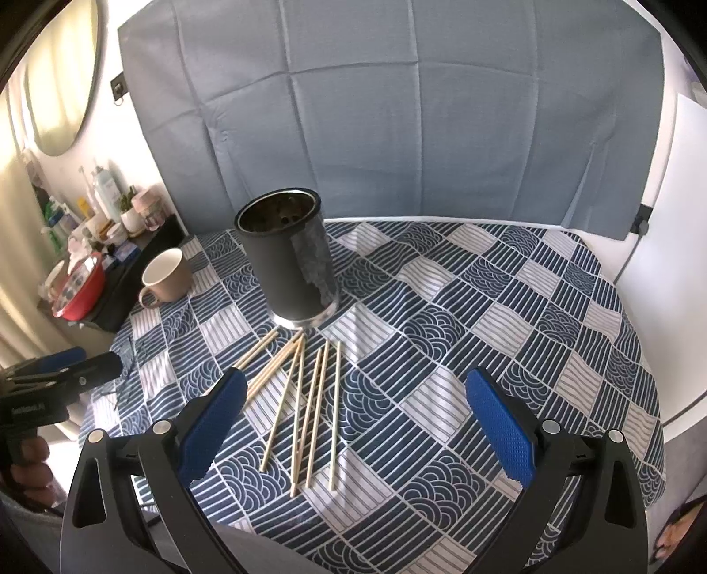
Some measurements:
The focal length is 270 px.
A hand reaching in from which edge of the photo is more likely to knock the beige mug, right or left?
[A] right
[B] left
[B]
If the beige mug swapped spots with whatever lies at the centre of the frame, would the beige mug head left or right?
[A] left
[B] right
[B]
